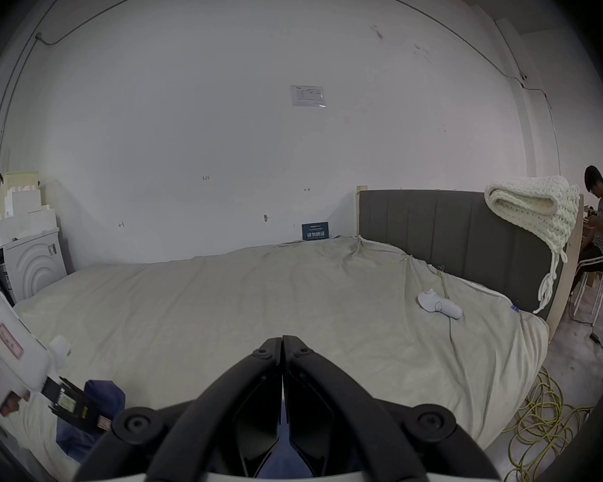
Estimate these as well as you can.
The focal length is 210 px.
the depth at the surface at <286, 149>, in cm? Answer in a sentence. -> From the lens, the surface at <286, 149> is about 118 centimetres away.
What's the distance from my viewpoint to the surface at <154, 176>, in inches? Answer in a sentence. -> The distance from the camera to the surface at <154, 176> is 40 inches.
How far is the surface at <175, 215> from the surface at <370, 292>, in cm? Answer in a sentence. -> Measured in 3D, the distance from the surface at <175, 215> to the surface at <370, 292> is 113 centimetres.
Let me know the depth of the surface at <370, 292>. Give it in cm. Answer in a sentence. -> The surface at <370, 292> has a depth from the camera of 58 centimetres.
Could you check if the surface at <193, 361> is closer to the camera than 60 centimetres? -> Yes
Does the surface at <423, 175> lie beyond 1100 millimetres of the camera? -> Yes
